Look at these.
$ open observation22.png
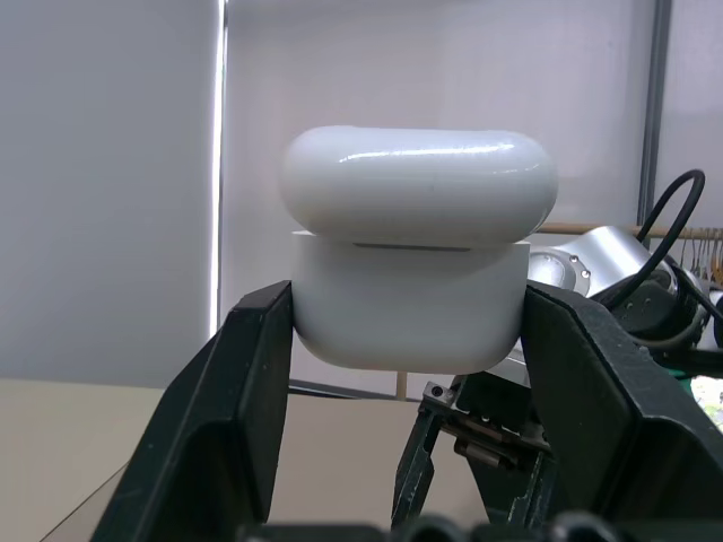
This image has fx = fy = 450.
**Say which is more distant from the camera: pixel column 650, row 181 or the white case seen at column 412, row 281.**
pixel column 650, row 181

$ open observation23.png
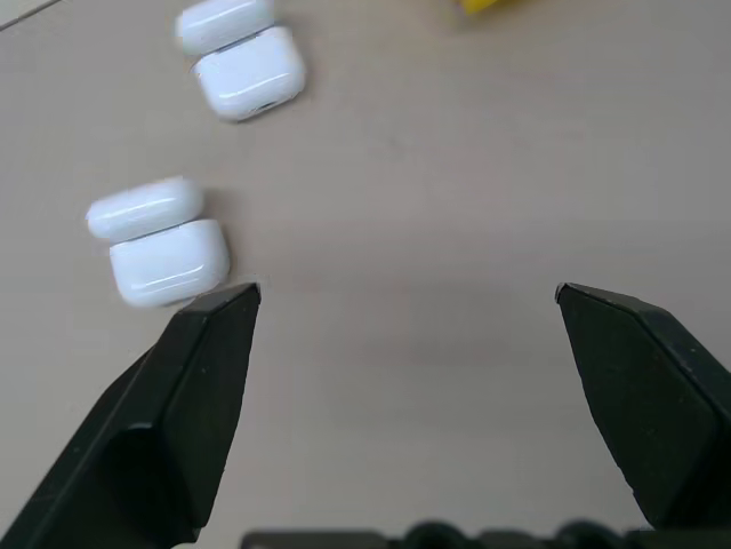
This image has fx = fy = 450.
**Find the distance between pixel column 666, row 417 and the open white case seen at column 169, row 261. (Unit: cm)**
roughly 18.6 cm

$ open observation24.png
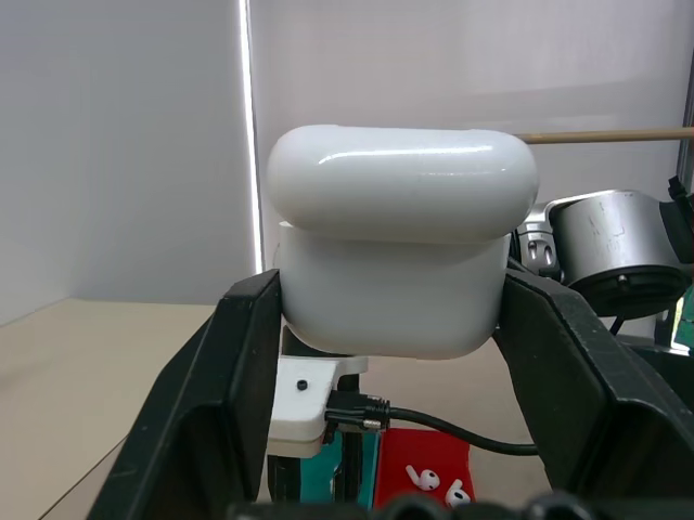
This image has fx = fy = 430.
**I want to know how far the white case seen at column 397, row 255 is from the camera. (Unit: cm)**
I'd estimate 8.9 cm.

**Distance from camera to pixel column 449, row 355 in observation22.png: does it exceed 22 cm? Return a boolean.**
False

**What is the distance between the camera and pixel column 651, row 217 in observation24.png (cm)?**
That's 23.3 cm.

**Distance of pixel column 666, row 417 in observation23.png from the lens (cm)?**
Around 6.7 cm.

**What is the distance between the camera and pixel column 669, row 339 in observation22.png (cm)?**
Roughly 27.5 cm.

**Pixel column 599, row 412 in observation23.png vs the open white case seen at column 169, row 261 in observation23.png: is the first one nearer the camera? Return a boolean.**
True

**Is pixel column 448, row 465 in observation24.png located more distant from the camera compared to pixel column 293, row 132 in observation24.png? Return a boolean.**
True

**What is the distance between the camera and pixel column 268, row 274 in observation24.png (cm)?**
Maybe 9.7 cm.

